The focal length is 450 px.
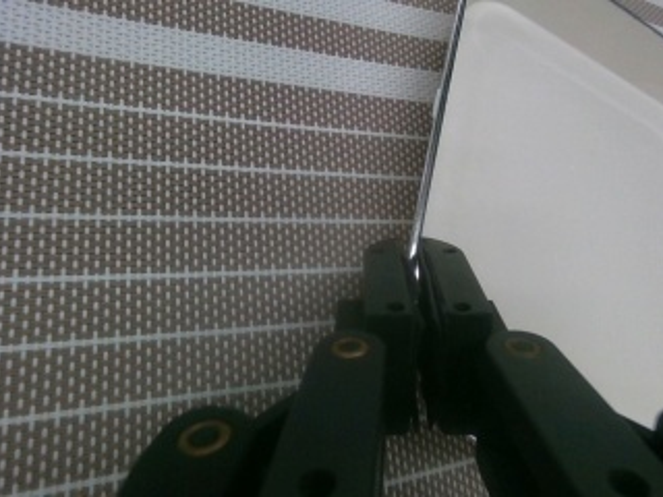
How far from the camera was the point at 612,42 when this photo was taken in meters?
0.167

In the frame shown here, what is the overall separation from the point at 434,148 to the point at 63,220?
9.0cm

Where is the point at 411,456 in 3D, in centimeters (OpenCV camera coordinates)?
(2.0, 5.1, 10.8)

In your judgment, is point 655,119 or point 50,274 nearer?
point 50,274

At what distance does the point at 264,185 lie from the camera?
11.1 centimetres

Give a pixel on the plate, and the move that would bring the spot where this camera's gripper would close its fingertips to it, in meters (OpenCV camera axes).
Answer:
[589,208], offset (0.073, -0.022, 0.041)

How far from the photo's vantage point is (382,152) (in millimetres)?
124

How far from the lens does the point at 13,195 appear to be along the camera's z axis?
0.094m

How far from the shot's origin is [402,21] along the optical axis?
13.8cm

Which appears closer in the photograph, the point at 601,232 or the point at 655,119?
the point at 601,232

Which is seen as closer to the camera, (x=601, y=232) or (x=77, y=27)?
(x=77, y=27)

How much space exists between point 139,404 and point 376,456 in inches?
2.34

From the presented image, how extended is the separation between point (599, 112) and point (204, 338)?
0.165 metres

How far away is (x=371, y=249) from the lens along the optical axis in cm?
11.4

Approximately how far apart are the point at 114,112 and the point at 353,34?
6.9 centimetres

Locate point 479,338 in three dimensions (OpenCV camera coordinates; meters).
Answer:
(0.025, 0.015, 0.073)

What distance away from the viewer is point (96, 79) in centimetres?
10.4

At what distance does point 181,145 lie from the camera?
0.107 m
